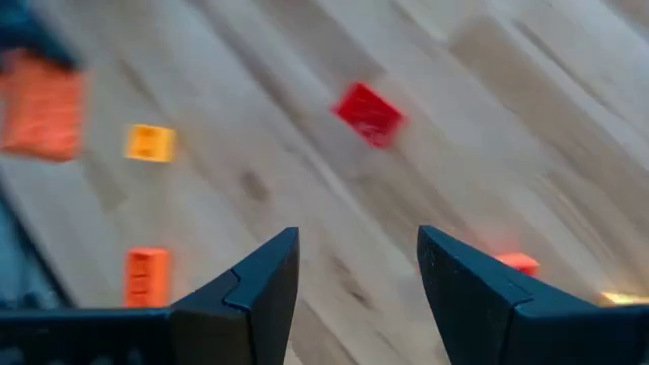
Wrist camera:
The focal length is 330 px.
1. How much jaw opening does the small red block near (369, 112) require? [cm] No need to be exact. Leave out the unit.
3
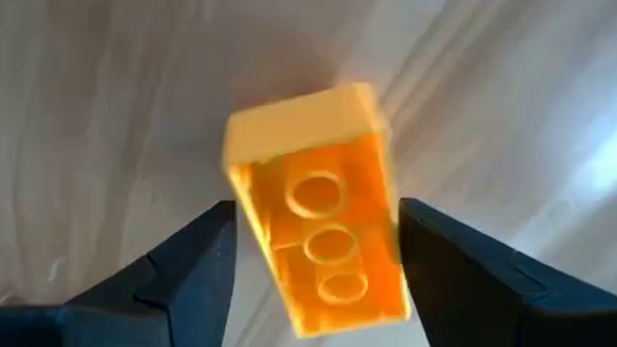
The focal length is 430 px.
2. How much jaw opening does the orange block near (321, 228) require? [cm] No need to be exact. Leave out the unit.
3
